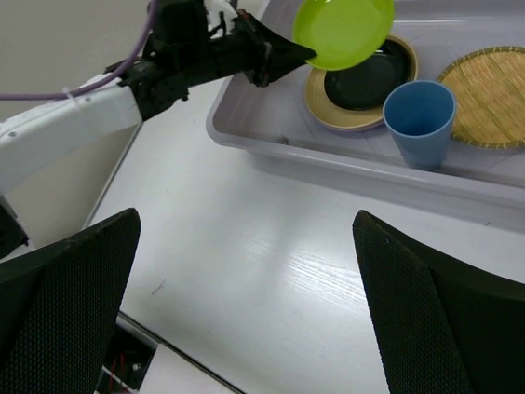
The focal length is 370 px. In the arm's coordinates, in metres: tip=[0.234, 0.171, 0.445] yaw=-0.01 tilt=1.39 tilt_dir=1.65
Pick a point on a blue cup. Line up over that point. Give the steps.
Blue cup: pixel (420, 108)
Where the gripper would land: (398, 324)
Error right in the picture ~ 0.085 m
Error up in the picture ~ 0.267 m
Picture right, in the arm's axes = (cos(yaw), sin(yaw)) = (cos(-0.01), sin(-0.01)) = (1.000, -0.010)
Picture up, in the arm's axes = (-sin(yaw), cos(yaw)) = (0.010, 1.000)
Move = error right * picture right + error up * picture up = 0.085 * (1.000, -0.010) + 0.267 * (0.010, 1.000) = (0.088, 0.266) m
New position = tip + move = (0.234, 0.171) + (0.088, 0.266) = (0.322, 0.437) m
Length of the move = sqrt(0.088**2 + 0.266**2) = 0.280 m
Lined up already (within 0.02 m)? 0.280 >= 0.02, so no
